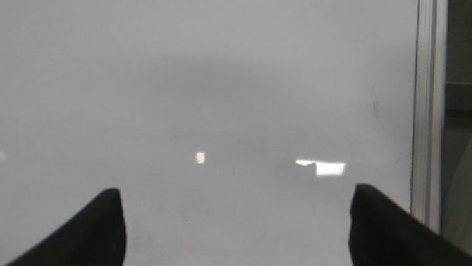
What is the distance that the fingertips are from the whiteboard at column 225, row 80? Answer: 195 mm in a straight line.
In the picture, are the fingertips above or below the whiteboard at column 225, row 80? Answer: The fingertips appear below the whiteboard at column 225, row 80 in the picture.
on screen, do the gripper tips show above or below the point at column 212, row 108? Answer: The gripper tips appear below the point at column 212, row 108 in the camera image.
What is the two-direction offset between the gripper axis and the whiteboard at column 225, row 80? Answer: You'd move 9 mm to the left and 24 mm down.
